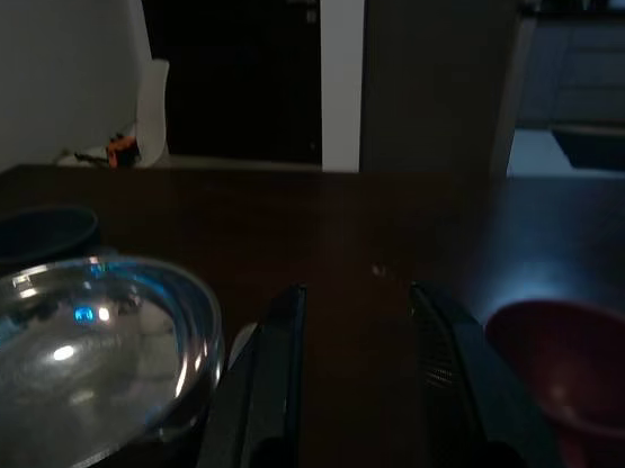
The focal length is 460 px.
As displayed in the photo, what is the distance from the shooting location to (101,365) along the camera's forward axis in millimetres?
290

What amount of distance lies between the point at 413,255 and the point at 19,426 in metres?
0.35

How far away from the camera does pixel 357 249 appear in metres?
0.47

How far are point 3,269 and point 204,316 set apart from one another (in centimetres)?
16.8

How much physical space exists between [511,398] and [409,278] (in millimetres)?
357

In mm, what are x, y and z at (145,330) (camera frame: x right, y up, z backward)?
(-111, -64, -301)

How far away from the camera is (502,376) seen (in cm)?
7.5

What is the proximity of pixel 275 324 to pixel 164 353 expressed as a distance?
225 millimetres

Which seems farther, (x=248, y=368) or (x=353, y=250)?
(x=353, y=250)

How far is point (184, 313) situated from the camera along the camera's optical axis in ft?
0.95

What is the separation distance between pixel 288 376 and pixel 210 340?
19.6 cm

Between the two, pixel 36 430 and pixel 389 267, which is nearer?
pixel 36 430

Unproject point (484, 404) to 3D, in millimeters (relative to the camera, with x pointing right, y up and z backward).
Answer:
(26, -26, -70)

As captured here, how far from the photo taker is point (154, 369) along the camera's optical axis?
0.28m

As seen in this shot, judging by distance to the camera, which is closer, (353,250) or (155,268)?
(155,268)

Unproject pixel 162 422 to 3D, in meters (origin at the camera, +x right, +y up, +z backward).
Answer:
(-0.069, -0.087, -0.208)

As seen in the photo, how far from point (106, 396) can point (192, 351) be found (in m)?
0.06

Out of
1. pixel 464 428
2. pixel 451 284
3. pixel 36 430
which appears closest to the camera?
pixel 464 428

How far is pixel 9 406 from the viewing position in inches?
10.36

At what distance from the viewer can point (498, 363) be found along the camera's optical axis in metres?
0.08

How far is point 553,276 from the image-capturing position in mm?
423

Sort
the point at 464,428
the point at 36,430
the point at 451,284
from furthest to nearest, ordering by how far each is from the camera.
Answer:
the point at 451,284 → the point at 36,430 → the point at 464,428

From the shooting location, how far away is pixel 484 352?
0.08 meters
